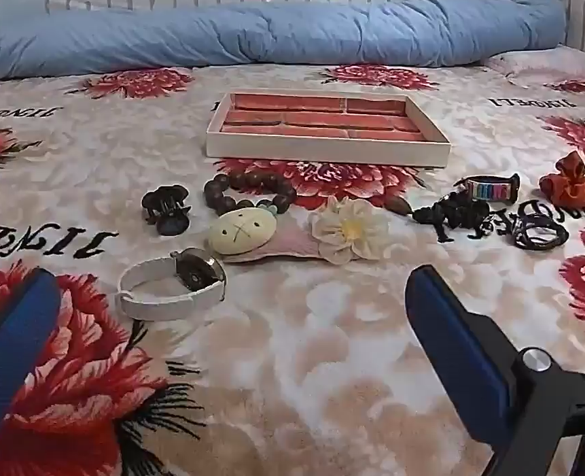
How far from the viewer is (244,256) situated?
0.355 m

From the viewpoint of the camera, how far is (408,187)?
50.5 cm

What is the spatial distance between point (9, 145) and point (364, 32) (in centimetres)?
92.4

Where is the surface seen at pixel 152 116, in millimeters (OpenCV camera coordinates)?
(-241, -207, 676)

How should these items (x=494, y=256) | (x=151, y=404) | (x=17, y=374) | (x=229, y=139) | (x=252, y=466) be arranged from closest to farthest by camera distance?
(x=17, y=374) → (x=252, y=466) → (x=151, y=404) → (x=494, y=256) → (x=229, y=139)

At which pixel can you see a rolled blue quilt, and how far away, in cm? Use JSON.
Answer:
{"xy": [251, 37], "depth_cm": 100.1}

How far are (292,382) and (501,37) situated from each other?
3.940ft

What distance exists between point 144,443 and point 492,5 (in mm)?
1376

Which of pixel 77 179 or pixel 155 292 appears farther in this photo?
pixel 77 179

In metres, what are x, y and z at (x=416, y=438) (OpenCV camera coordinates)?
(0.072, 0.114, 0.211)

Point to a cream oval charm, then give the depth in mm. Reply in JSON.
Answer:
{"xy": [237, 231], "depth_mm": 346}

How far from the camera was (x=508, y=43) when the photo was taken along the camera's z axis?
41.15 inches

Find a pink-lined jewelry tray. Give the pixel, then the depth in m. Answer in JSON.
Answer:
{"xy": [325, 153], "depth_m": 0.537}

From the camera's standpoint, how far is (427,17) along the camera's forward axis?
3.511 ft

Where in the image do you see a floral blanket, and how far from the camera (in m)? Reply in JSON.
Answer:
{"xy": [263, 402], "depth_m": 0.239}

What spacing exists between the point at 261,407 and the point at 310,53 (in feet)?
3.254

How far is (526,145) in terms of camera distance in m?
0.604

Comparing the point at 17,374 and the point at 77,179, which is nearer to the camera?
the point at 17,374

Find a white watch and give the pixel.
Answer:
(161,298)

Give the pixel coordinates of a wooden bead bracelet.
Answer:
(251, 191)

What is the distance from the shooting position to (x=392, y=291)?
12.89 inches

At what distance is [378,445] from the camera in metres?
0.208

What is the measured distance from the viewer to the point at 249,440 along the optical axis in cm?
21.5
